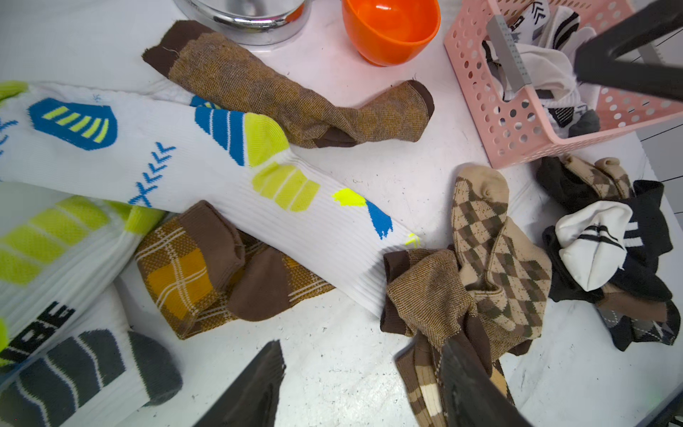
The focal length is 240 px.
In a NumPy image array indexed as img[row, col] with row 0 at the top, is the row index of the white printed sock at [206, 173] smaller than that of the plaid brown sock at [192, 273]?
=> yes
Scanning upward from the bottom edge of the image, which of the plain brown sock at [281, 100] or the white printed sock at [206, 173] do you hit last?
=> the plain brown sock
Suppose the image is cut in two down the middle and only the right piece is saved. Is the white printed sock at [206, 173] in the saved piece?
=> no
